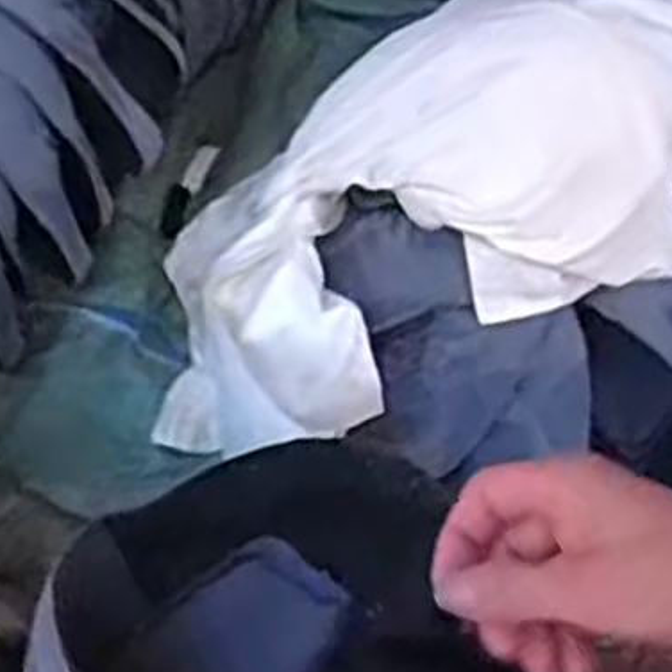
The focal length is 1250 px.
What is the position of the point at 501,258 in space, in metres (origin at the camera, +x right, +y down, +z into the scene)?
(0.112, -0.053, 0.840)

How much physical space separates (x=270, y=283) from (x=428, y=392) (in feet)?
0.464

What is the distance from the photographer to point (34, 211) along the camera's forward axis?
98.1 centimetres

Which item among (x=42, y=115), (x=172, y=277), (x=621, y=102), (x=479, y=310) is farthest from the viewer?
(x=172, y=277)

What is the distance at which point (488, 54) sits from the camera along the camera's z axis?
780mm

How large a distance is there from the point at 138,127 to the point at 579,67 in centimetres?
35.9

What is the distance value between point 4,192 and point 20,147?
0.121 ft

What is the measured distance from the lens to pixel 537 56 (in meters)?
0.760

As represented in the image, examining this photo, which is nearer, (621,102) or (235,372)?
(621,102)

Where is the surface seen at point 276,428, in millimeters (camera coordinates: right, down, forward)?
(-40, 62, 850)

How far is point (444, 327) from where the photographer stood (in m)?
0.893

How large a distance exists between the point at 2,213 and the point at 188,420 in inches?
8.43

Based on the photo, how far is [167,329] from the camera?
3.391ft

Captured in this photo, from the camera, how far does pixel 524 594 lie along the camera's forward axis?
0.431 metres

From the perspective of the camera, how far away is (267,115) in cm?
122.0

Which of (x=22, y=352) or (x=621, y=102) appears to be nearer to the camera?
(x=621, y=102)

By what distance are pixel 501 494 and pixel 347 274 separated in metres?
0.489

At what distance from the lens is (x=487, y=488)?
452 millimetres

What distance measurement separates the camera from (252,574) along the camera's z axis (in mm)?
632

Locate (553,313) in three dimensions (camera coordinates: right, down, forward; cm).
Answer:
(15.2, -1.6, 87.3)

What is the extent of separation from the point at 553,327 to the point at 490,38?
211mm

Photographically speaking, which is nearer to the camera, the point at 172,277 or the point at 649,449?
the point at 649,449

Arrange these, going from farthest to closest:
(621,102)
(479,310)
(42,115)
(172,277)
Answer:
(172,277), (42,115), (479,310), (621,102)
